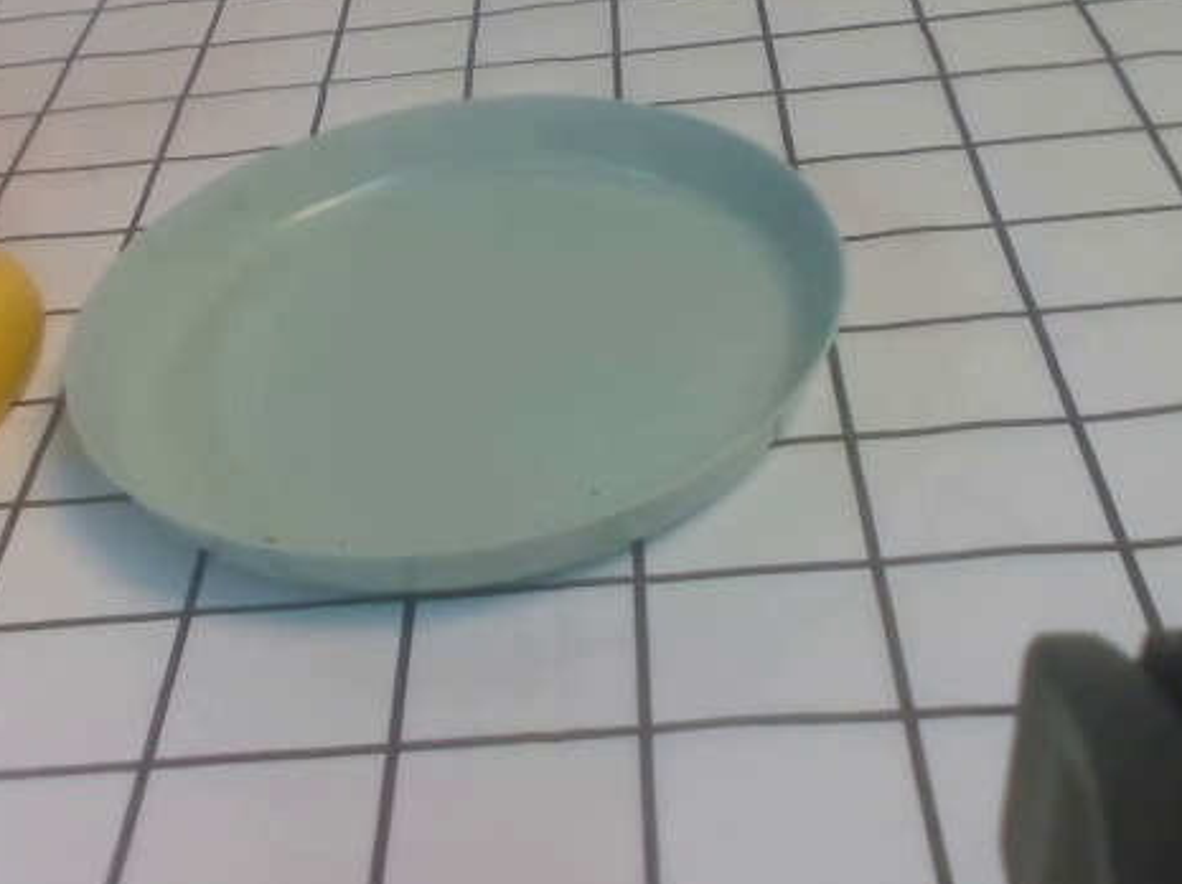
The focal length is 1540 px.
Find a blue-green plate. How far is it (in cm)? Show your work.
Location: (448, 346)
Edge pixels: (69, 410), (842, 281)
Span in the image = √((842 − 69)² + (410 − 281)²) = 784 px
Physical span ≈ 18.6 cm
Depth = focal length × physical span ÷ span in the image = 1540 × 18.6 ÷ 784 = 36.5 cm
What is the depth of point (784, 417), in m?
0.337
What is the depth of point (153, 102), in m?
0.518
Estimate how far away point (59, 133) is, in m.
0.511
